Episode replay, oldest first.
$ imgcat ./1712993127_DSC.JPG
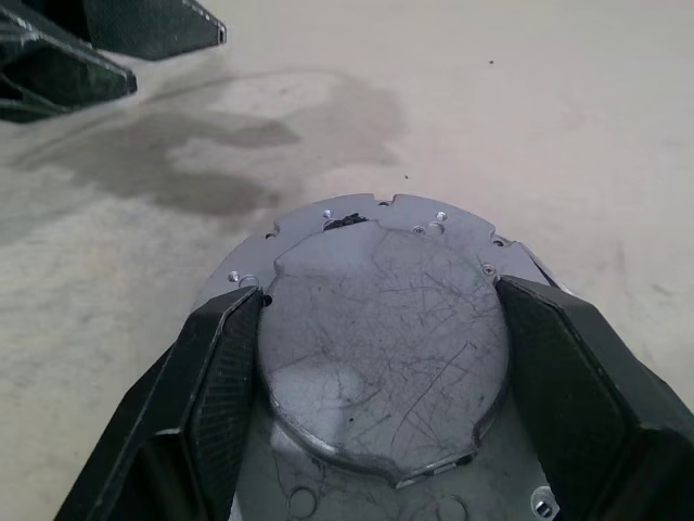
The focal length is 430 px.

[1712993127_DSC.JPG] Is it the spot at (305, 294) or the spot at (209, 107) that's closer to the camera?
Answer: spot at (305, 294)
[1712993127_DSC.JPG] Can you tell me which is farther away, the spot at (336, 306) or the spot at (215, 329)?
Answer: spot at (336, 306)
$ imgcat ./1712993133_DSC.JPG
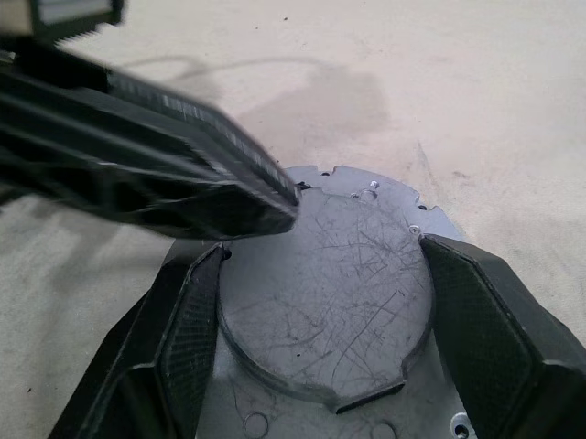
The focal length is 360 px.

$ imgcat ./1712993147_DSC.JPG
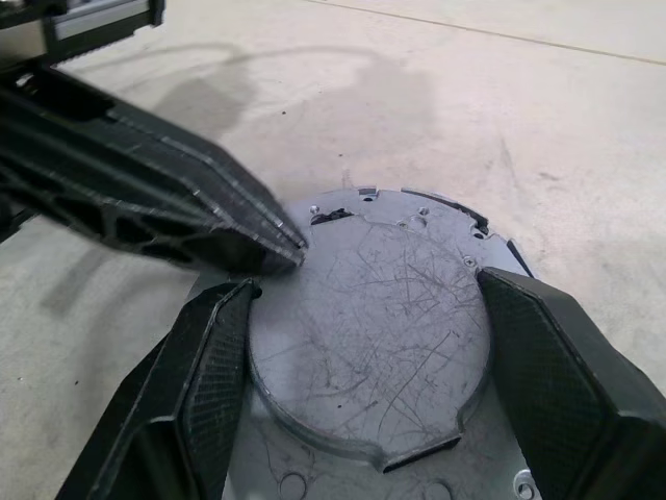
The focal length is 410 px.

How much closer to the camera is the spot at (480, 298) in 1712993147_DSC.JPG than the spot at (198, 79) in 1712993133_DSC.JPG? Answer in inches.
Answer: 4.5
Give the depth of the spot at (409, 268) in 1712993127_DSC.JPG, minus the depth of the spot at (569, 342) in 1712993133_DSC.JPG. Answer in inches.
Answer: 1.8
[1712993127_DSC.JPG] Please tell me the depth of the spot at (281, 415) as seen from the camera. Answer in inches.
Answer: 3.3
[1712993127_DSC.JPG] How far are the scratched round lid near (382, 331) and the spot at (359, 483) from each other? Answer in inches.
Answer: 1.2
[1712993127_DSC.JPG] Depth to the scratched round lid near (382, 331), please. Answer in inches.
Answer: 3.7
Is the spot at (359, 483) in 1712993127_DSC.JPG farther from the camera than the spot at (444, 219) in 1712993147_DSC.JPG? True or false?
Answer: False
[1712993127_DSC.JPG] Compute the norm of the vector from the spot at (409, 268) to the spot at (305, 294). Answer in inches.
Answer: 1.0
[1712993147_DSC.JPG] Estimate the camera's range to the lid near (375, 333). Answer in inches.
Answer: 3.6
